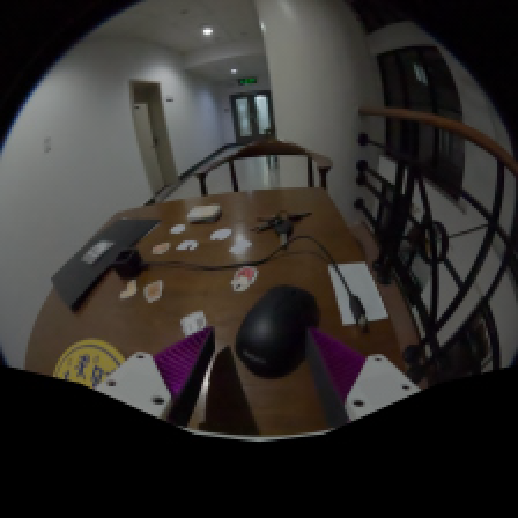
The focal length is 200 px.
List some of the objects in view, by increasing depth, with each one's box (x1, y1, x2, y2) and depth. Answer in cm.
- black computer mouse: [236, 284, 319, 377]; 16.6 cm
- black cable: [143, 236, 368, 331]; 19.7 cm
- small paper sticker: [180, 312, 206, 338]; 22.6 cm
- white paper sheet: [328, 264, 388, 326]; 25.7 cm
- small paper sticker: [143, 280, 164, 303]; 27.6 cm
- small paper sticker: [231, 266, 259, 291]; 27.9 cm
- small paper sticker: [120, 280, 136, 301]; 28.0 cm
- small black box: [113, 250, 143, 280]; 29.1 cm
- small paper sticker: [229, 238, 252, 254]; 34.4 cm
- small paper sticker: [153, 243, 171, 254]; 36.4 cm
- small paper sticker: [210, 229, 231, 240]; 37.5 cm
- small paper sticker: [81, 240, 113, 264]; 39.1 cm
- white box: [187, 206, 222, 222]; 42.3 cm
- wooden chair: [197, 139, 333, 197]; 106.0 cm

